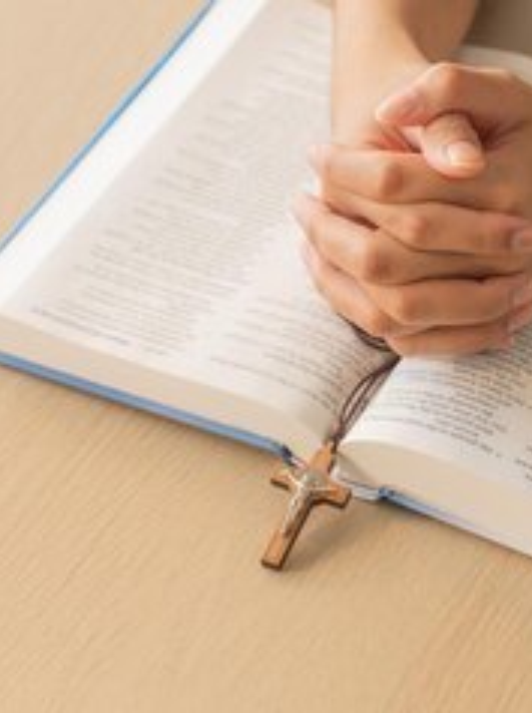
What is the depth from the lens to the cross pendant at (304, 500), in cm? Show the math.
Opposite edges: (332, 444), (262, 566)
Physical size across the view ≈ 6.3 cm
Size in the image = √((332 - 262)² + (566 - 444)²) = 141 px
Focal length ≈ 2360 px
Distance = focal length × physical size / size in the image = 2360 × 6.3 / 141 = 105.4 cm
